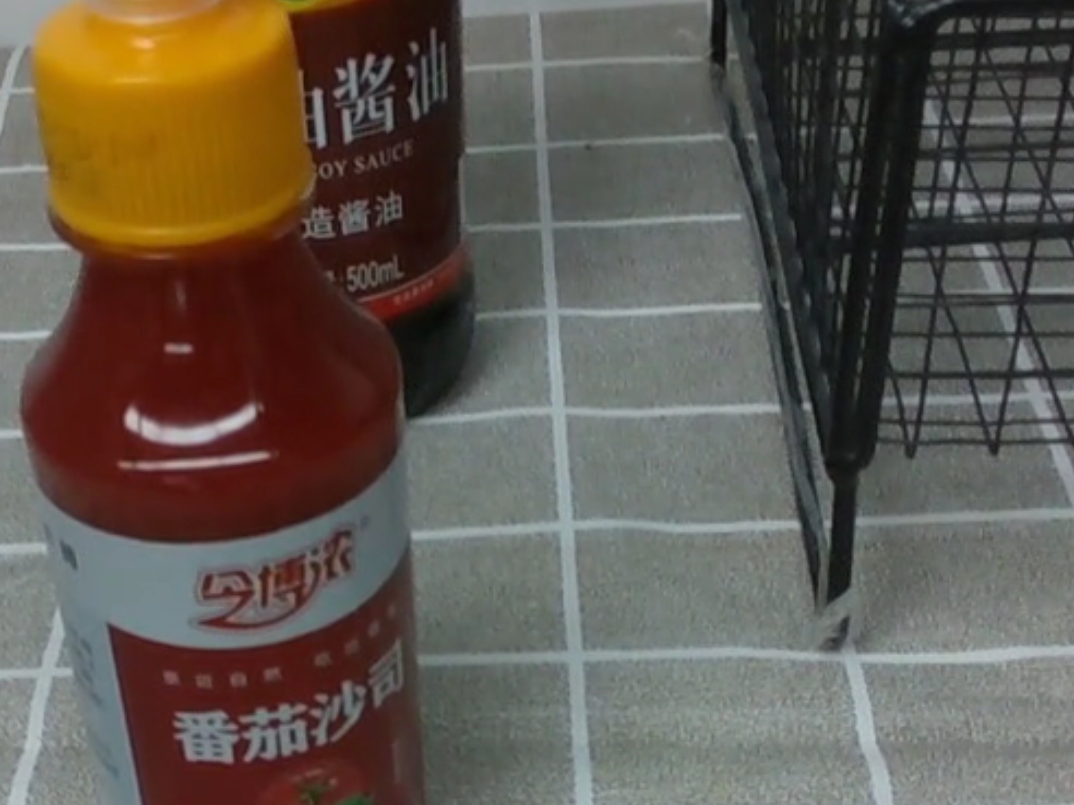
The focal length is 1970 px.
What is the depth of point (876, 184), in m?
0.303
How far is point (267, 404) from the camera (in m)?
0.248
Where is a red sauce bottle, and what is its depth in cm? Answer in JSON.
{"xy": [239, 524], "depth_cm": 25.3}
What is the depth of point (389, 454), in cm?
26.5
